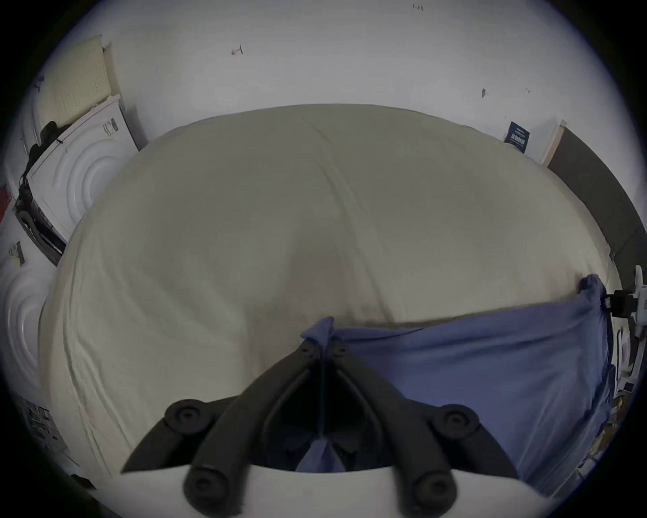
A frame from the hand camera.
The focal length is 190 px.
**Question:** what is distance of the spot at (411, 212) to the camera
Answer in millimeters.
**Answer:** 184 millimeters

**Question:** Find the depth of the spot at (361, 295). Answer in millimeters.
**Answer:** 137 millimeters

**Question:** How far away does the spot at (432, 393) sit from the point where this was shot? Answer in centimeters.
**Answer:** 12.5 centimeters

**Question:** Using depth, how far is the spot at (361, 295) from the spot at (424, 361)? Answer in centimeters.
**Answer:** 8.6 centimeters

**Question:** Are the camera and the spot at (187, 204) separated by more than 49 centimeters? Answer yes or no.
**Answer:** no

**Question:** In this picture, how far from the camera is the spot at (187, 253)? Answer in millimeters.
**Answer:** 163 millimeters

